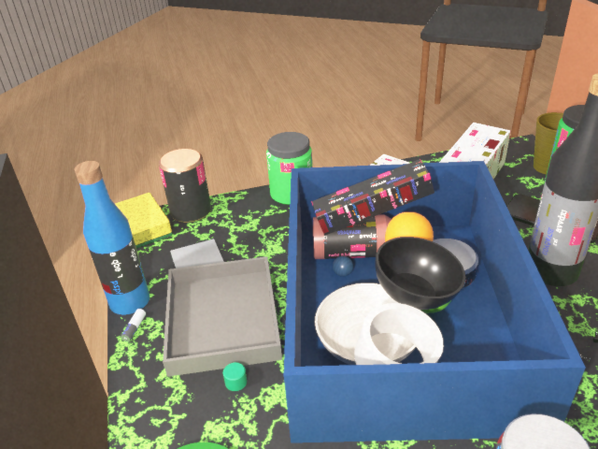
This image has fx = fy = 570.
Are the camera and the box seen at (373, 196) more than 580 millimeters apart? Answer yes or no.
Yes
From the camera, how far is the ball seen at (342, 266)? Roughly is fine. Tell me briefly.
841 millimeters.
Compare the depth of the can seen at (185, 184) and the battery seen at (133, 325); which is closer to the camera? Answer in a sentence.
The closer one is the battery.
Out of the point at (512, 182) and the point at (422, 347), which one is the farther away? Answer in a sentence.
The point at (512, 182), it's more distant.
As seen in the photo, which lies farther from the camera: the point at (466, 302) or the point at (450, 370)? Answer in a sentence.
The point at (466, 302) lies farther out.
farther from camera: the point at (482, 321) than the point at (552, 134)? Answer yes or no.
No
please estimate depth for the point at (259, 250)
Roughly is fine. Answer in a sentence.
It's 926 millimeters away.
